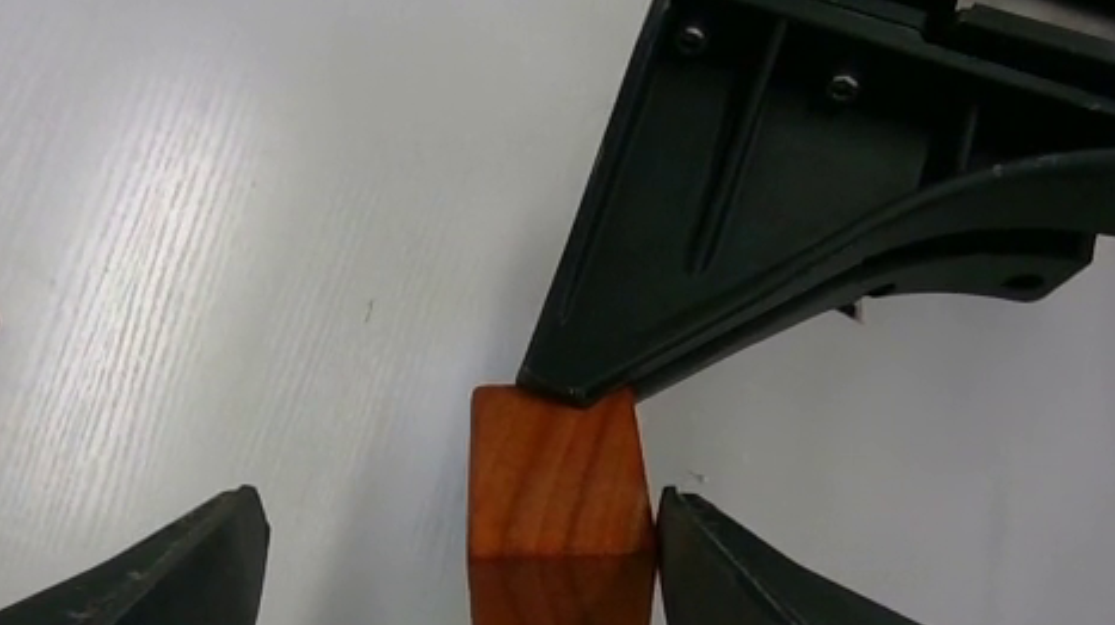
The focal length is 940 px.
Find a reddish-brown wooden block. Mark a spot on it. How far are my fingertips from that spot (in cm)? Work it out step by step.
Where the fingertips would meet: at (456, 516), depth: about 14.9 cm
Reddish-brown wooden block: at (562, 518), depth: about 14.8 cm
Forward = object depth - fingertip depth = 14.8 - 14.9 = -0.1 cm
Right of the fingertips: about 1.7 cm
Down from the fingertips: about 0.0 cm
Distance = sqrt(forward^2 + right^2 + down^2) = sqrt((-0.1)^2 + 1.7^2 + 0.0^2) = 1.7 cm
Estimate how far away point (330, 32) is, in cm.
44.6
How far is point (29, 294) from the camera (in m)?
0.372
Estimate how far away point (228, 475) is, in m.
0.389
